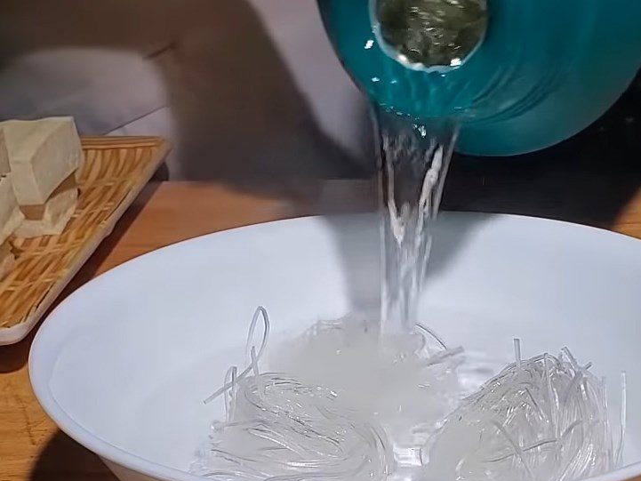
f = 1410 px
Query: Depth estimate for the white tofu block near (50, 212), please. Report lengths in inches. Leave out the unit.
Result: 27.0
